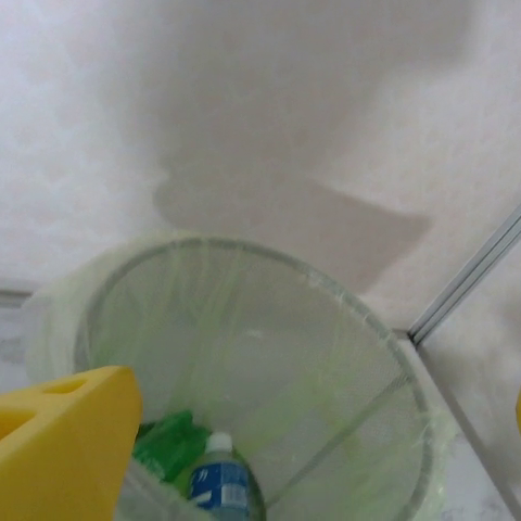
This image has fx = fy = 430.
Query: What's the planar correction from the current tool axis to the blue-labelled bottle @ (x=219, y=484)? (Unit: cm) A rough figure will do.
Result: Go 11 centimetres to the left and 34 centimetres down.
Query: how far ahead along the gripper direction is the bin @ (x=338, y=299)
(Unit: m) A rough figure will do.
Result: Estimated 0.27 metres.
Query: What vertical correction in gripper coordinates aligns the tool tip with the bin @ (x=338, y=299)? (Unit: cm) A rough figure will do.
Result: The TCP, moving up or down in the end effector's frame to center on the bin @ (x=338, y=299), needs to go 16 centimetres down.
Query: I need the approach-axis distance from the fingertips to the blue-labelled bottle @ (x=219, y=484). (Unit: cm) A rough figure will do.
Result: I'd say 19 centimetres.
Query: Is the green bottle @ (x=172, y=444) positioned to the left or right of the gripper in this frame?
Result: That's left.
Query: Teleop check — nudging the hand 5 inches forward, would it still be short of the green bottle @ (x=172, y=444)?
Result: Yes.
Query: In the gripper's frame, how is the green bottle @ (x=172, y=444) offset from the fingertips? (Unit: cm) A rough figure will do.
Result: The fingertips will meet the green bottle @ (x=172, y=444) after a gripper-frame move of 17 centimetres to the left, 33 centimetres down and 23 centimetres forward.
